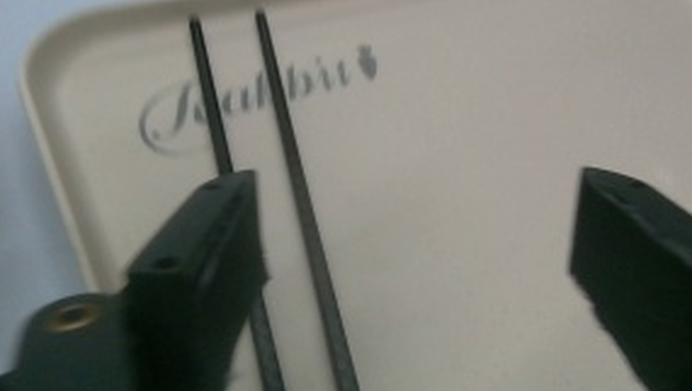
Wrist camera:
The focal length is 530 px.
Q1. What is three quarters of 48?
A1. 36

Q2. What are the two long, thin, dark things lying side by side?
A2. They look like a pair of chopsticks.

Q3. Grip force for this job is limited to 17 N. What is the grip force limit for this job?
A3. 17 N

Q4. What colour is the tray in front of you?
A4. Beige or cream

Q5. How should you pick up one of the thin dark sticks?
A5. Close your fingers gently across the stick near its middle so it stays balanced and doesn't roll away.

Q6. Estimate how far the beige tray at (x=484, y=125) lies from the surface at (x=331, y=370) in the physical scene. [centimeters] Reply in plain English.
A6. Straight-line distance, the surface at (x=331, y=370) to the beige tray at (x=484, y=125): 11.9 centimeters.

